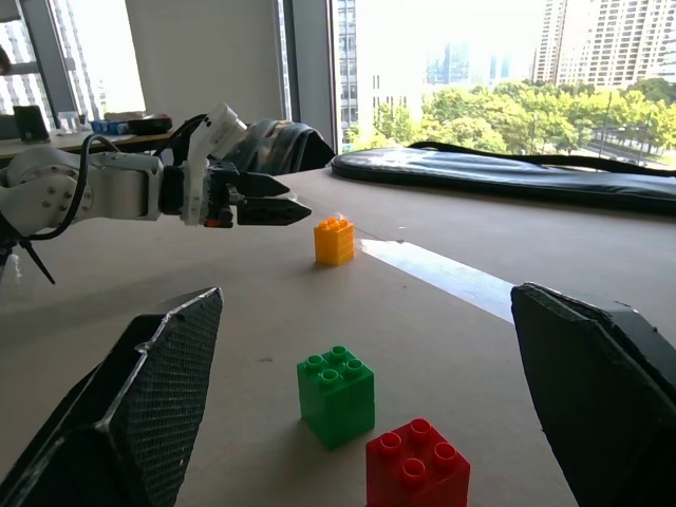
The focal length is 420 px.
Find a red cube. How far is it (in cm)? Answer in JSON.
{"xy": [416, 469], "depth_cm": 15.9}
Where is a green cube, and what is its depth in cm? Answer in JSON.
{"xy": [336, 391], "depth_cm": 20.9}
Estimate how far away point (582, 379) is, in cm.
7.1
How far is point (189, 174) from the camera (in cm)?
37.3
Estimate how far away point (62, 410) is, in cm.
5.9
